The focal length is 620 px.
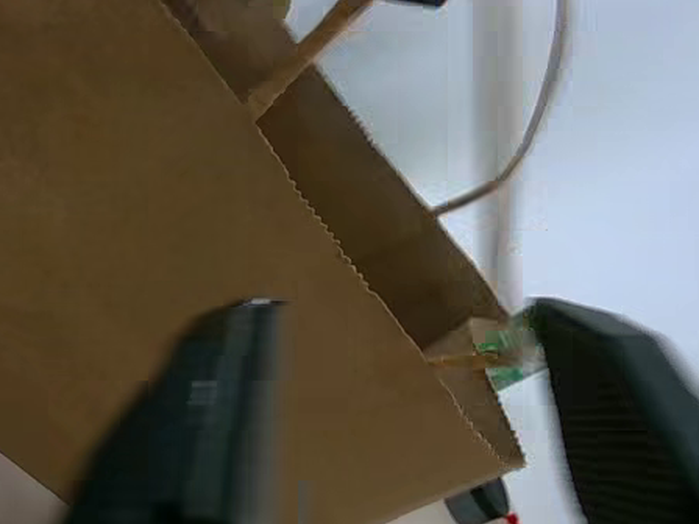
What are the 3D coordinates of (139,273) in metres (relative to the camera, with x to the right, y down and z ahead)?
(-0.050, 0.003, 0.145)

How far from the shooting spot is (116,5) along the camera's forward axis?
0.386 feet

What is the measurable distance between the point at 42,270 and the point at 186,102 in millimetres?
59

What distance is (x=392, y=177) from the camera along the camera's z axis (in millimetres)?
274

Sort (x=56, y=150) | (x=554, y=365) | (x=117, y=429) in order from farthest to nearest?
(x=56, y=150) > (x=554, y=365) > (x=117, y=429)

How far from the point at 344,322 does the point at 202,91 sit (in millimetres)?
62

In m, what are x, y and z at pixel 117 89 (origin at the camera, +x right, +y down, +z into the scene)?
(-0.047, -0.035, 0.124)

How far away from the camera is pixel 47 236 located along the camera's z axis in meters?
0.14

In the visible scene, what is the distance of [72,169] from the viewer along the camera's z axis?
0.13m

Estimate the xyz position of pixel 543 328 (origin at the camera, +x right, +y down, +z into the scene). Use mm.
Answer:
(30, 10, 95)

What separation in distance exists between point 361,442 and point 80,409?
78mm

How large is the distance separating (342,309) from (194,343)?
0.239 feet

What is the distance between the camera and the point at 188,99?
0.407 ft

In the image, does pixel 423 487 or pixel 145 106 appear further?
pixel 423 487

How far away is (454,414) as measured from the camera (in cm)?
16.3

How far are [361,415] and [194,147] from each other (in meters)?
0.08

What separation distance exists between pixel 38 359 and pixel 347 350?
84 mm

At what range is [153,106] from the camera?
0.12 m

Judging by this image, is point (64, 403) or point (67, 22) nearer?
point (67, 22)

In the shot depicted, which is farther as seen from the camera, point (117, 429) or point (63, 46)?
point (63, 46)

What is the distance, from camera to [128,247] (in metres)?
0.14

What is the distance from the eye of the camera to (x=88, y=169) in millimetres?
133

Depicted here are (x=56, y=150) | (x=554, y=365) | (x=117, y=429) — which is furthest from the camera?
(x=56, y=150)
